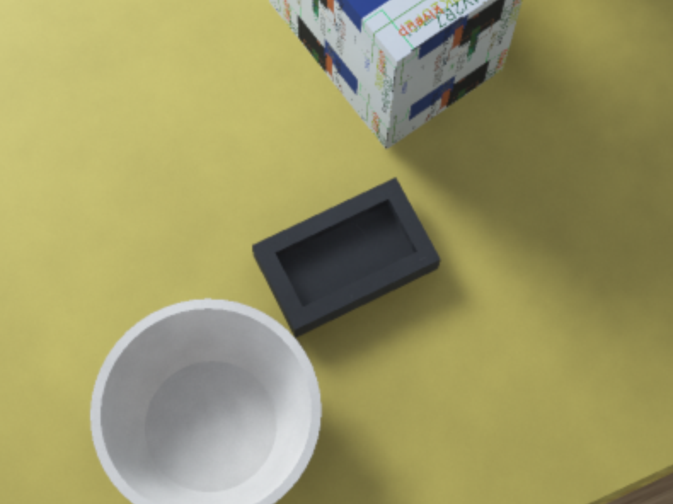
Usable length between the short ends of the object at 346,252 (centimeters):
6.2
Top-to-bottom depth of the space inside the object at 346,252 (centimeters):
0.9
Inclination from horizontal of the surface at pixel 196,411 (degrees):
0
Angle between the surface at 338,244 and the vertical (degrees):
90
